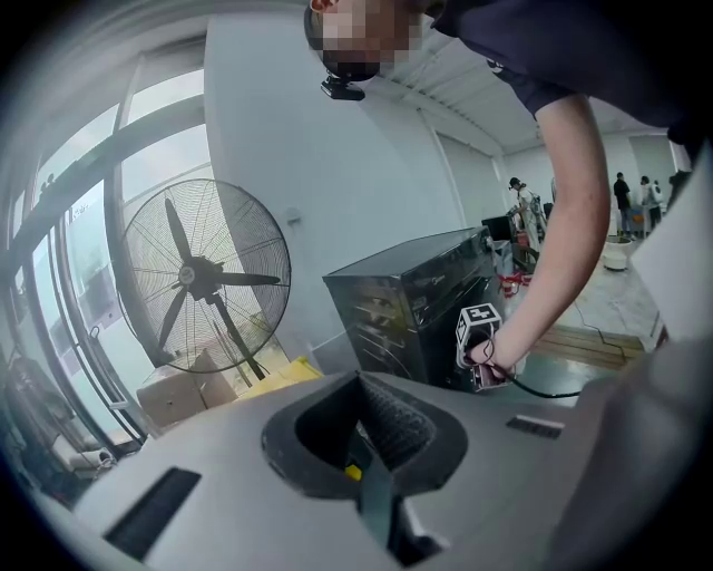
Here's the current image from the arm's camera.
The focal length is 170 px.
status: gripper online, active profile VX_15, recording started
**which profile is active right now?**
The active profile is VX_15.

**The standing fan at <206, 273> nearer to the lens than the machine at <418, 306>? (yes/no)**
No.

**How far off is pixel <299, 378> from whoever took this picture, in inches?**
22.8 inches.

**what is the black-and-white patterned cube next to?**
It's next to the black appliance, right by the person's hand.

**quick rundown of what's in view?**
A big fan, tall windows, a black appliance, a cardboard box, a person leaning over with a cable by their hand, and a few people in the background.

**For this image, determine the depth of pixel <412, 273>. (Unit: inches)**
15.2 inches.

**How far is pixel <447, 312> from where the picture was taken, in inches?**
17.5 inches.

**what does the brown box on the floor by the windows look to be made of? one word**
Cardboard

